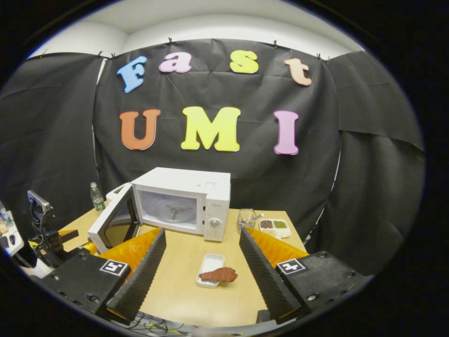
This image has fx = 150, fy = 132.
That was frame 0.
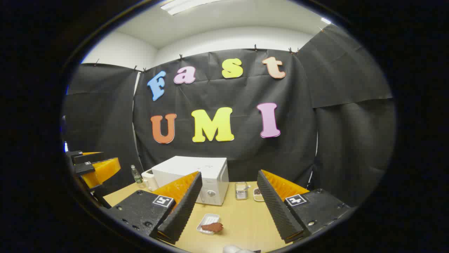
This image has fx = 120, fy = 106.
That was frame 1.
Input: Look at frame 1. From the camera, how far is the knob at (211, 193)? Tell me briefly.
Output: 18.6 in from the camera.
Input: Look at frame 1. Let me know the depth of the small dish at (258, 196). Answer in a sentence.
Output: The camera is 21.5 in from the small dish at (258, 196).
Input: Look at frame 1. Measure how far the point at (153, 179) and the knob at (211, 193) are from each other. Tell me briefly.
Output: Best guess: 16.2 in.
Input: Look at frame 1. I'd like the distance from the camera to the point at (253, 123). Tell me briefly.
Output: Estimated at 34.3 in.
